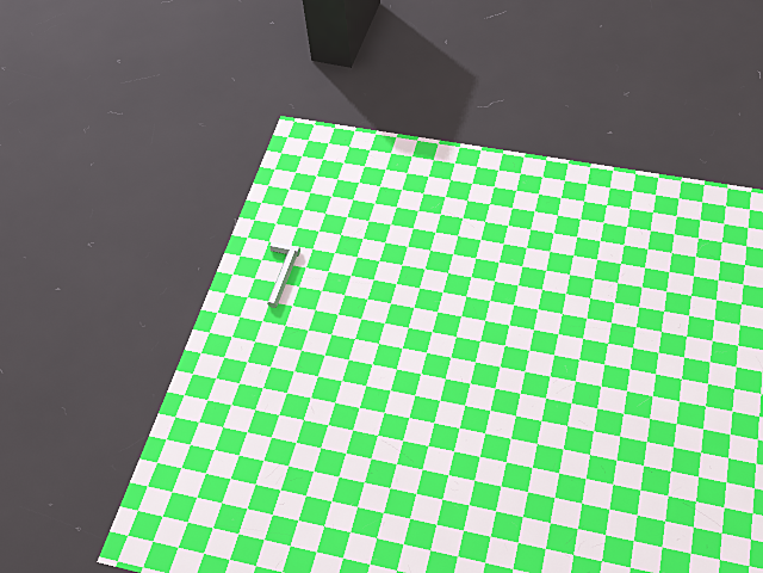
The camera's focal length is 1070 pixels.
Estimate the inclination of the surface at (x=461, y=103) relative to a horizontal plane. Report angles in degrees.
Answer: 0
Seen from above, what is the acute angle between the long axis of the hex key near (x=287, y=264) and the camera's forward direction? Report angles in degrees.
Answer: 21
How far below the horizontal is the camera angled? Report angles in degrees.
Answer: 56
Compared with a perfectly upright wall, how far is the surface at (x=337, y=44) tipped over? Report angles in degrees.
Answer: 0
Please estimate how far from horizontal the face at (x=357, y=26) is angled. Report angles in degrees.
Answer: 90
